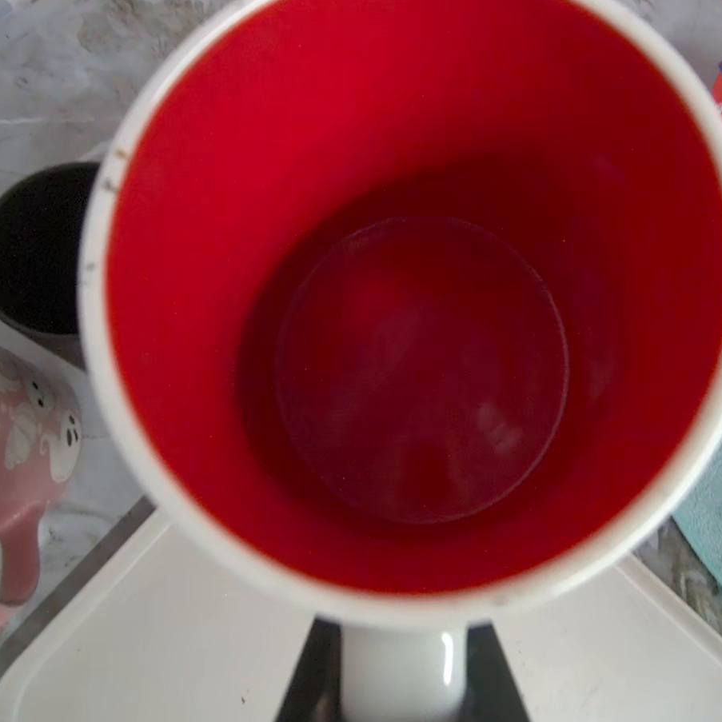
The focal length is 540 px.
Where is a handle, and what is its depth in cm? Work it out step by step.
Pixel: (400, 668)
Edge pixels: (340, 696), (463, 697)
Size in pixels = sqrt((463 - 340)^2 + (697 - 696)^2) = 123 px
Real size ≈ 1.5 cm
Distance from the camera = focal length * real size / size in pixels = 540 * 1.5 / 123 = 6.6 cm
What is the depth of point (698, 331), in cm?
7.1
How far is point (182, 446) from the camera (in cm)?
6.9
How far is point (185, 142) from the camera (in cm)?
7.9
